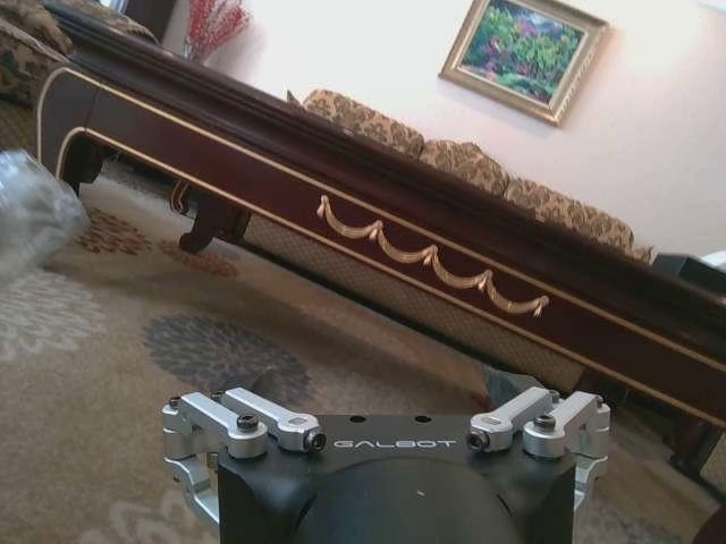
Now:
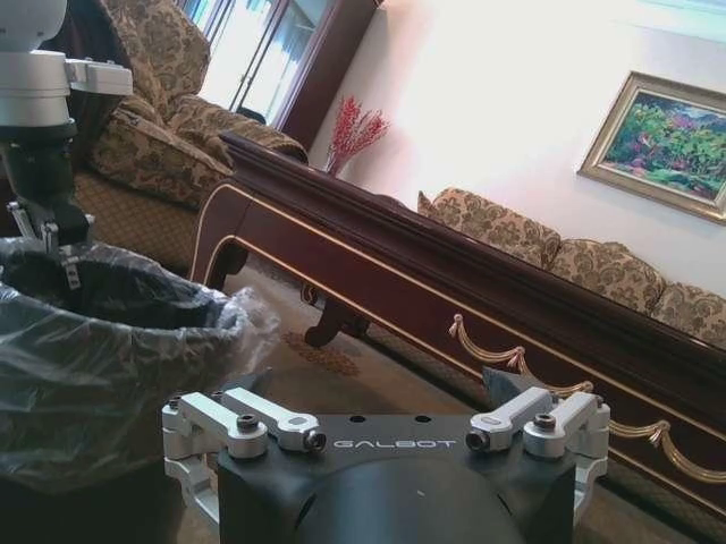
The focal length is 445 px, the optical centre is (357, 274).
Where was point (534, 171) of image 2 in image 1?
[400, 73]
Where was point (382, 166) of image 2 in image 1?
[247, 63]
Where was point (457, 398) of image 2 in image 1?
[335, 291]
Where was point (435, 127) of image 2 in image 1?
[300, 21]
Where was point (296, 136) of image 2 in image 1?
[143, 21]
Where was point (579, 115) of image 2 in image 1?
[440, 15]
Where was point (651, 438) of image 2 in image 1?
[479, 285]
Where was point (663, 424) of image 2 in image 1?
[487, 273]
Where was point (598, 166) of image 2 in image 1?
[456, 68]
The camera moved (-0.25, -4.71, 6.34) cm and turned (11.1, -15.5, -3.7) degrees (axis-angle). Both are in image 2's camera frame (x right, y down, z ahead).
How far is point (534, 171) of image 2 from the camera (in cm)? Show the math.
Same point in image 1: (400, 73)
Lens distortion: small
With the camera's turn undone = (400, 73) rotated by (-11.1, 15.5, 3.7) degrees = (531, 167)
Parallax in y = 167 - 171 = -4 px, too small to triangulate
Depth ~ 271.3 cm
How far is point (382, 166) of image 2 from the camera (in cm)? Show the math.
Same point in image 1: (247, 63)
Lens distortion: small
With the camera's turn undone = (247, 63) rotated by (-11.1, 15.5, 3.7) degrees = (383, 163)
Parallax in y = 163 - 166 = -3 px, too small to triangulate
Depth ~ 310.3 cm
